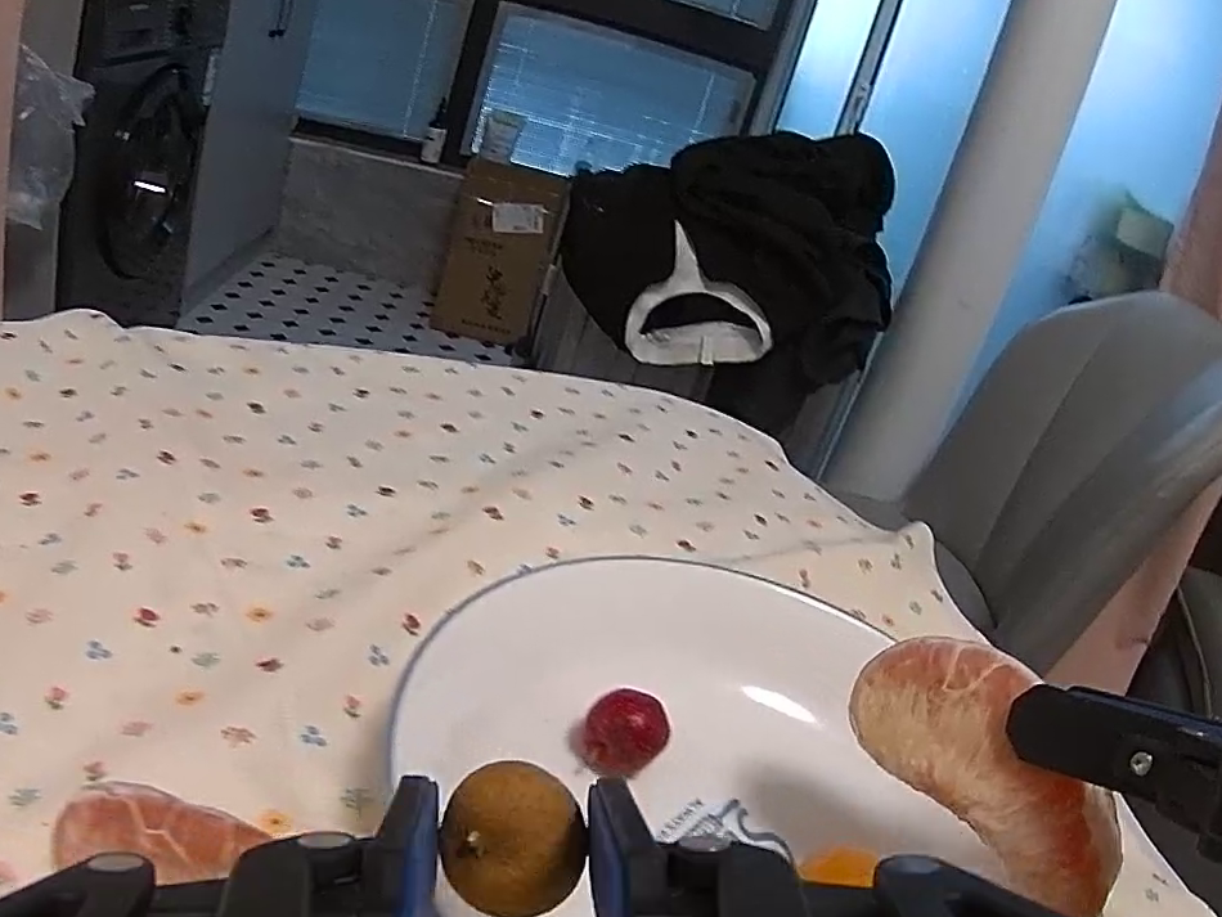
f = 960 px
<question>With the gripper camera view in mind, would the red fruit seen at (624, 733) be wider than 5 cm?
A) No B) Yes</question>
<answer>A</answer>
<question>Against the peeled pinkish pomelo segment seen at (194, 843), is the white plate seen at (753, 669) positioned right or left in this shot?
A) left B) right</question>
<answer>B</answer>
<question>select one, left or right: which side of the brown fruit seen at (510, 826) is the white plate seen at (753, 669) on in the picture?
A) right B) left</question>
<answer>A</answer>
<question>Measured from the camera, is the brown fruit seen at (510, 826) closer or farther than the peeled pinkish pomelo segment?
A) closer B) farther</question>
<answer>A</answer>
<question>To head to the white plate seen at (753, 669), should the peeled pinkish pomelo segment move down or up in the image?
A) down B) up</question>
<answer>B</answer>
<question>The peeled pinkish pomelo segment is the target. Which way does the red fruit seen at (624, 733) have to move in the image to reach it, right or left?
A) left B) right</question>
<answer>A</answer>
